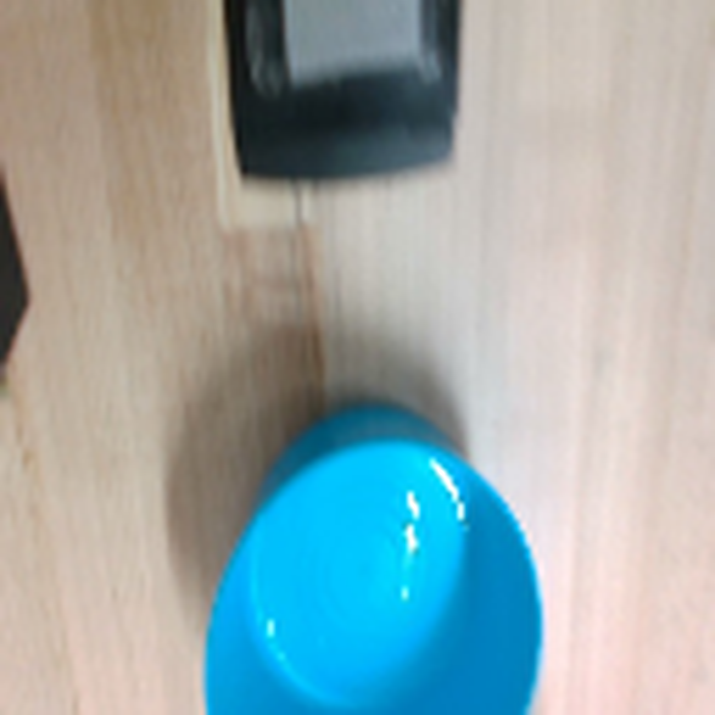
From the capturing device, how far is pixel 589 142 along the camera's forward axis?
0.237m

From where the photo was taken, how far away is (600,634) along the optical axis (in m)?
0.295

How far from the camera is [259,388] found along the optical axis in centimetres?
24.7

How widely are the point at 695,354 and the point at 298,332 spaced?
150 millimetres

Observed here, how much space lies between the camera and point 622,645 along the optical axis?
0.975 feet

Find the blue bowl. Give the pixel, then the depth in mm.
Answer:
[377, 572], 271 mm

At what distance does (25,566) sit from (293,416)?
0.107m

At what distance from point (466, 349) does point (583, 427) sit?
54 mm

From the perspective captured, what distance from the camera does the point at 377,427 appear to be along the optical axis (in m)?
0.231

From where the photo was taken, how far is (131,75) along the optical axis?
0.216 metres

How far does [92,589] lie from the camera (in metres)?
0.261

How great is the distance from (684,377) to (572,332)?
0.048 metres

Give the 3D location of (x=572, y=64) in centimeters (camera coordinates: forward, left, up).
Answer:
(23.0, -7.1, 7.2)

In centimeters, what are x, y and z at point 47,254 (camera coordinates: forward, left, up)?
(22.6, 10.1, 2.5)

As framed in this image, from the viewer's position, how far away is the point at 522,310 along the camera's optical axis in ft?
0.824
